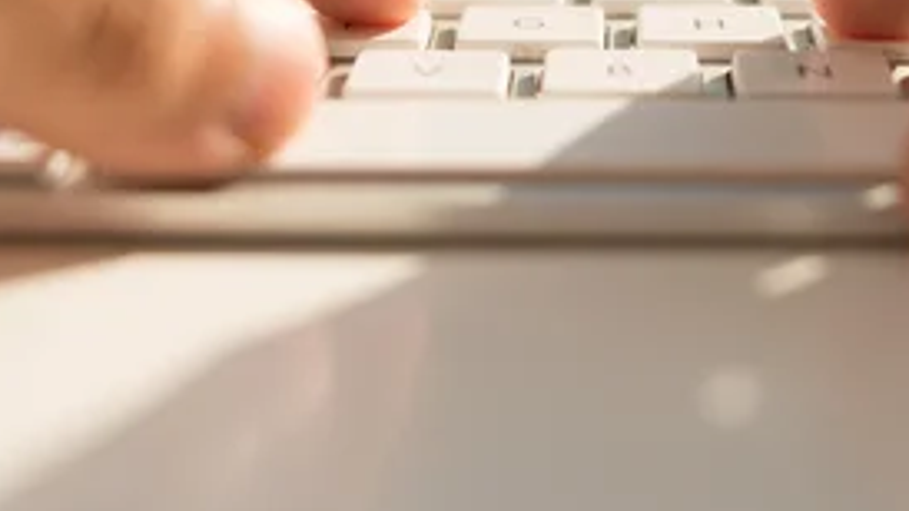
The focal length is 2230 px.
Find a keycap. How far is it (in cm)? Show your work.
Pixel: (602, 141)
Endpoints: (250, 180), (907, 134)
Apparent size = √((907 − 250)² + (180 − 134)²) = 659 px
Physical size ≈ 6.2 cm
Depth = focal length × physical size ÷ apparent size = 2230 × 6.2 ÷ 659 = 21.0 cm
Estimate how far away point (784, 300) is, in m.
0.190
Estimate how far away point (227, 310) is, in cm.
19.0
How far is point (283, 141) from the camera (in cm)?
21.2
